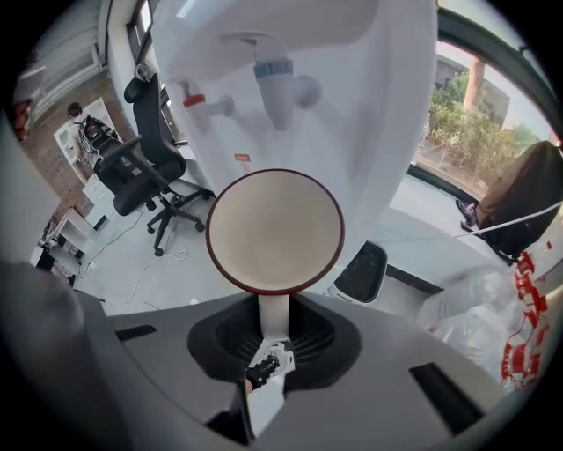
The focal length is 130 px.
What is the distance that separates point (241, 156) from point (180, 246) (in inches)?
37.78

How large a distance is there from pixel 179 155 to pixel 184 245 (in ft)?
2.03

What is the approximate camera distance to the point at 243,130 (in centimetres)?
15.1

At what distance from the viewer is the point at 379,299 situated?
0.51 m

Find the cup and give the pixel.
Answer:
(274, 230)

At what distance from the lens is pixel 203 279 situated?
2.227 feet

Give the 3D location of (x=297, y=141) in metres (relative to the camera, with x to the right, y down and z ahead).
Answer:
(0.017, -0.086, 0.124)

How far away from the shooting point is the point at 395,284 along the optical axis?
52.3cm

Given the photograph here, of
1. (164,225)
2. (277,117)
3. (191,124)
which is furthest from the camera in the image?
(164,225)

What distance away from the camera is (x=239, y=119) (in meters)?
0.14

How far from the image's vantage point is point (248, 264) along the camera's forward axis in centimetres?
8.5

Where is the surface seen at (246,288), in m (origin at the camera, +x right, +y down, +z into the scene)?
(-0.020, 0.037, 0.071)

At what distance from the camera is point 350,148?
93 mm

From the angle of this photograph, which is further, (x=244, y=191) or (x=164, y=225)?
(x=164, y=225)

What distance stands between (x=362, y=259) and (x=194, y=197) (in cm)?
131.9

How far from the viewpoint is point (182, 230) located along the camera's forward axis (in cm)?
91.7

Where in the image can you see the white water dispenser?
(387, 124)

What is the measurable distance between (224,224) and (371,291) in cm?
56.0

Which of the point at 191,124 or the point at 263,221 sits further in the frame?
the point at 191,124
